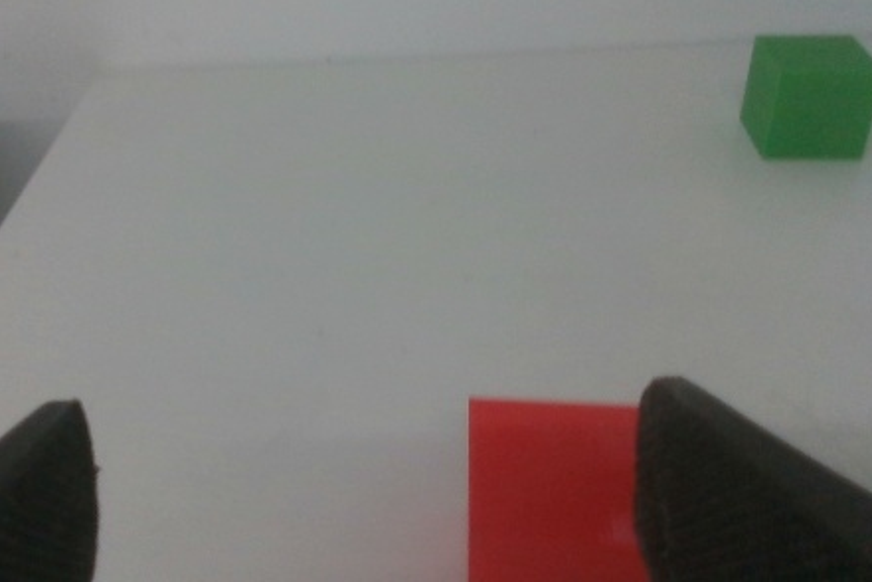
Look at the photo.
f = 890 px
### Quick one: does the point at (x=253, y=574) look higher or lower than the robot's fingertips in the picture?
lower

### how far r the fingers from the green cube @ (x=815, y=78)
42.2 centimetres

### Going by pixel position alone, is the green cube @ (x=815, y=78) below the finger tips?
no

